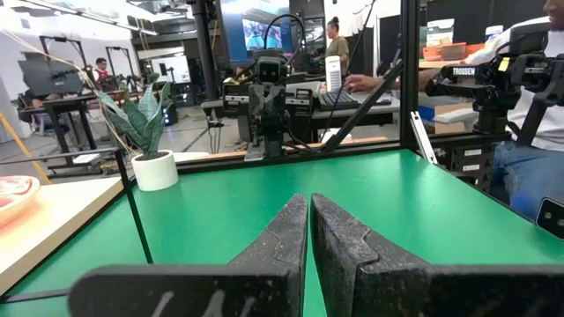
[request] How far away from the viewer does the spot at pixel 334,193 sit? Reply in plain English.
[reply] About 0.56 meters.
[request] Who's farther from the camera here, the spot at pixel 49,59 or the spot at pixel 420,212? Reply in plain English.
[reply] It would be the spot at pixel 49,59.
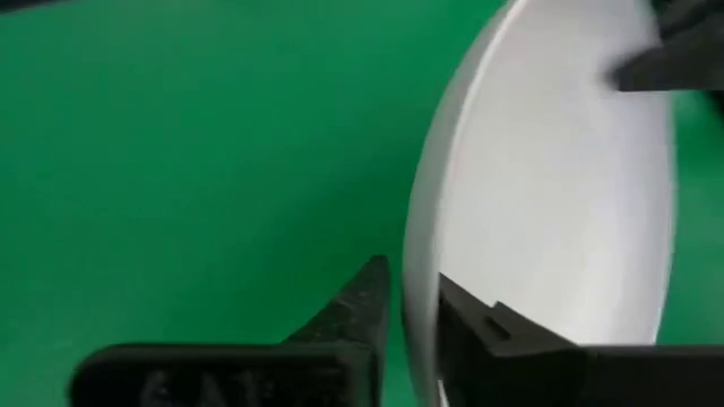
[request] How far away from the viewer does the spot at pixel 258,22 sit? Reply in plain English.
[reply] About 0.25 meters.
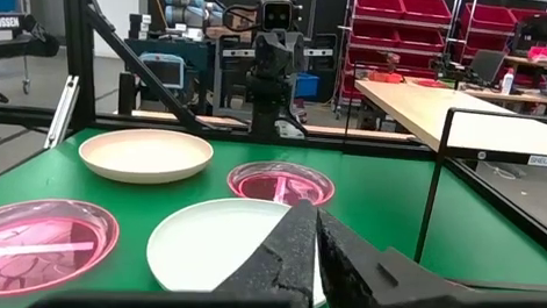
[request] How far away from the viewer does the spot at pixel 202,52 sit? Reply in plain English.
[reply] About 2.66 meters.
